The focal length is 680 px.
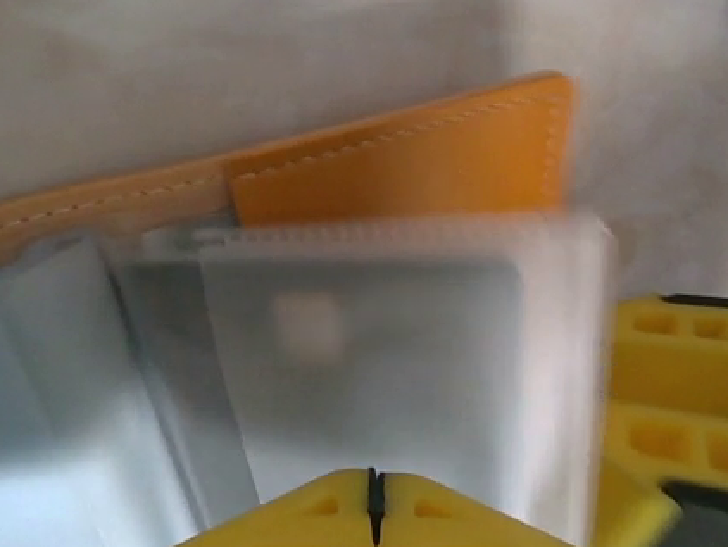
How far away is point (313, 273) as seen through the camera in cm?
8.7

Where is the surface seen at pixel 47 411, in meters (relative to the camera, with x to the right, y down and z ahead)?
(-0.042, 0.018, 0.090)

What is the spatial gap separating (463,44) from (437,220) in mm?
31

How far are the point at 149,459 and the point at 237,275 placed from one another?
0.112 feet

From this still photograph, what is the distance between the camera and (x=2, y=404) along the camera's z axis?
0.087 m

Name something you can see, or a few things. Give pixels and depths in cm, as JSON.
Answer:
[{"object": "grey-white credit card", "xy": [383, 342], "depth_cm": 8.9}]

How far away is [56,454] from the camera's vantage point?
9.3 centimetres

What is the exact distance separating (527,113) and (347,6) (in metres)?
0.038

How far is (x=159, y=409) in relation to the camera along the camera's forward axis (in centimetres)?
10.1

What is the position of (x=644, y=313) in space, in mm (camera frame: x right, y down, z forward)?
(66, 9, 159)

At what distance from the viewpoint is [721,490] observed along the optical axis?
0.108 meters

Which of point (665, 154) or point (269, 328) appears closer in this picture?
point (269, 328)

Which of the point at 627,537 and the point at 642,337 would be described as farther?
the point at 642,337

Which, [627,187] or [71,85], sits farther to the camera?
[627,187]

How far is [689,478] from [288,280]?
0.246 ft

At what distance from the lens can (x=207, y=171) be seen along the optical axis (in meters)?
0.097

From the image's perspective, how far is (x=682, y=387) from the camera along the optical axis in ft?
0.488

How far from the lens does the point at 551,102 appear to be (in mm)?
125
